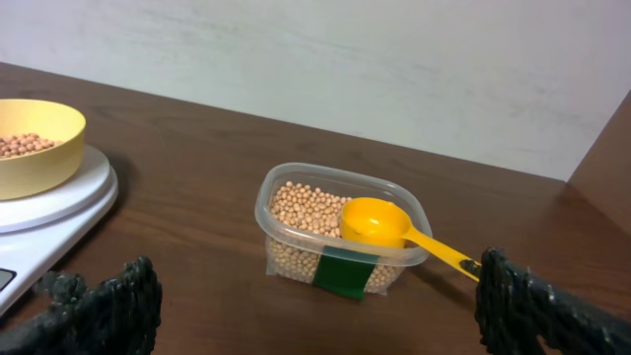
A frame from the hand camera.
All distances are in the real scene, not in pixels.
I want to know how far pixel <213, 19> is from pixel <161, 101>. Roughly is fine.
177 mm.
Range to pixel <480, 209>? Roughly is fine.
506 mm.
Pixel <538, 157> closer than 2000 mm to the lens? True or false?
True.
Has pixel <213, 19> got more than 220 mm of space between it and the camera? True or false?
True.
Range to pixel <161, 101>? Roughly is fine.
584 mm.
